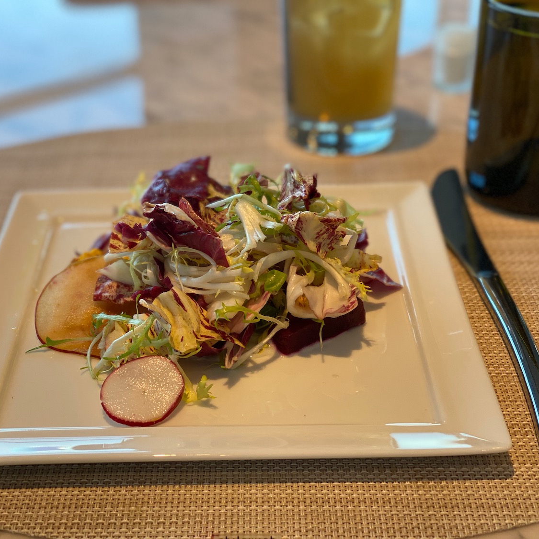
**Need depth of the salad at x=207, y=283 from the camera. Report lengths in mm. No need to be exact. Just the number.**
477

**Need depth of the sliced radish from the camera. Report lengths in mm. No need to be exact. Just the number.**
451

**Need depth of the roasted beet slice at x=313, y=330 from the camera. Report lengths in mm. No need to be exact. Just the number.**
478

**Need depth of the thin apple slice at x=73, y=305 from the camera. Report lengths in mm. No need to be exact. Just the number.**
505

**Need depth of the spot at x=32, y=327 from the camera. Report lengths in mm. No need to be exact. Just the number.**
503

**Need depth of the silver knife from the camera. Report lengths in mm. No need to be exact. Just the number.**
504

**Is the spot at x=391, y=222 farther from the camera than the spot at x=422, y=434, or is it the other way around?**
spot at x=391, y=222

